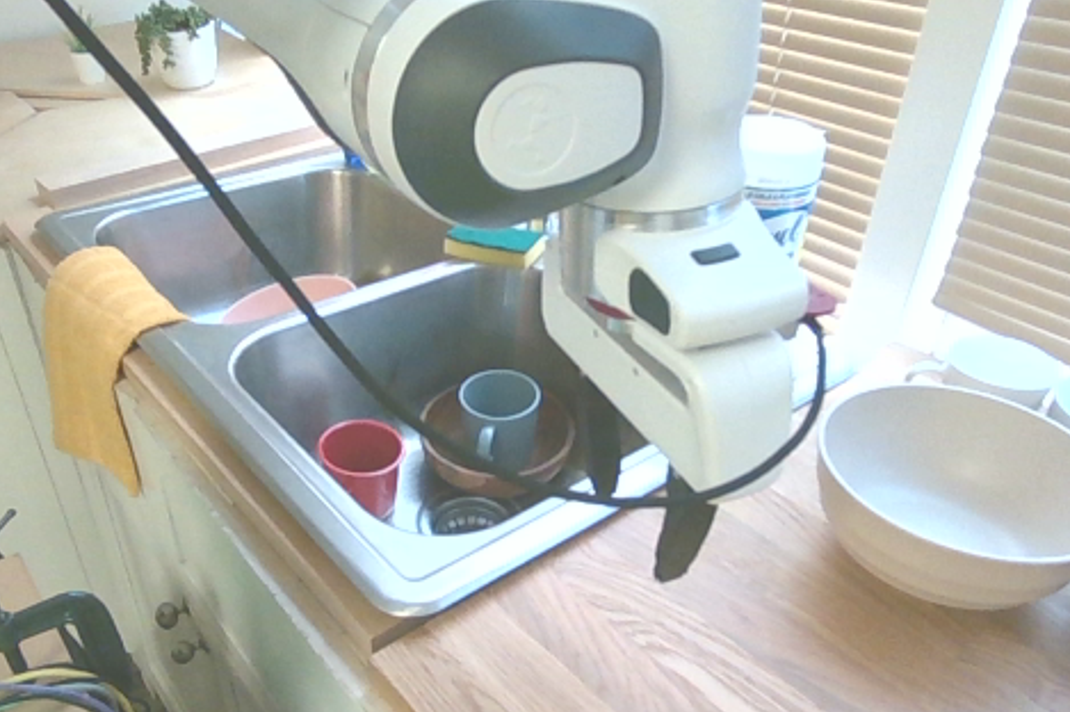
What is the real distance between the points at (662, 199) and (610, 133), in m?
0.060
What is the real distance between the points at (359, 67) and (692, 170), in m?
0.146
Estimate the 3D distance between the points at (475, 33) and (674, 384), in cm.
18.8
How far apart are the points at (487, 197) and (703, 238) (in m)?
0.112
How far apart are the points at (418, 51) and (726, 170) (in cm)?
15.2
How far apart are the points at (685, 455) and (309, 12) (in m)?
0.263
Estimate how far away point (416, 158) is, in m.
0.336
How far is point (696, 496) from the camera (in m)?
0.464
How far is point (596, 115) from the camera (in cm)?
33.5
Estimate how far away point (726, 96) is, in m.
0.372
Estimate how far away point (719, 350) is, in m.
0.385
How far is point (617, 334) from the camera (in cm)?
46.9
